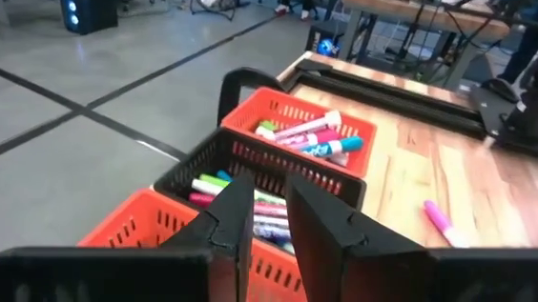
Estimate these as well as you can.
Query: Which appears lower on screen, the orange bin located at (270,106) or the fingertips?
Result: the fingertips
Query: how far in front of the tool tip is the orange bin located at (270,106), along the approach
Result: 0.303 m
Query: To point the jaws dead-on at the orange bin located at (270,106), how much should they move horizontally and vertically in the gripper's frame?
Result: right by 0.025 m, down by 0.051 m
